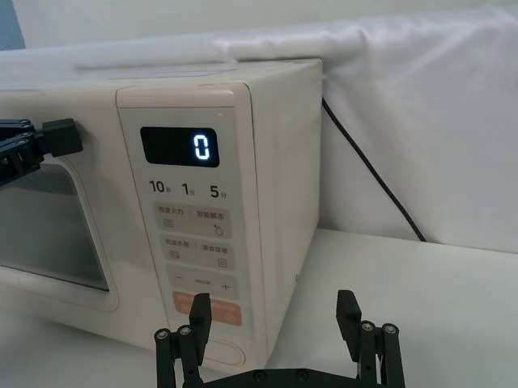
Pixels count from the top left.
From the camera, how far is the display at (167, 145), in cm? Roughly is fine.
20 cm
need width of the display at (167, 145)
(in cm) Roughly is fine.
2 cm
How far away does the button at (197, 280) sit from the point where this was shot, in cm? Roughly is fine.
24 cm
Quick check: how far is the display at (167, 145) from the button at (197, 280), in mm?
103 mm
